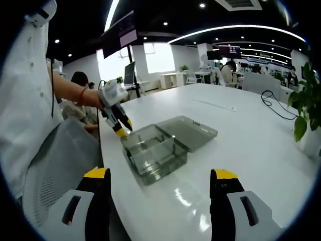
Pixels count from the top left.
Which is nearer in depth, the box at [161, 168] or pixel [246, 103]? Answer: The box at [161, 168]
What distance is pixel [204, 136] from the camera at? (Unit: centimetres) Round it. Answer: 27 cm
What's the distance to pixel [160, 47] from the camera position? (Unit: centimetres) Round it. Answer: 459 cm
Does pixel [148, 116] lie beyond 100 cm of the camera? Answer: No
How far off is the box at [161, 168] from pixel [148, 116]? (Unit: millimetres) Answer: 355 mm
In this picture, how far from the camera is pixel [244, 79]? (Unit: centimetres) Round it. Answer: 76 cm
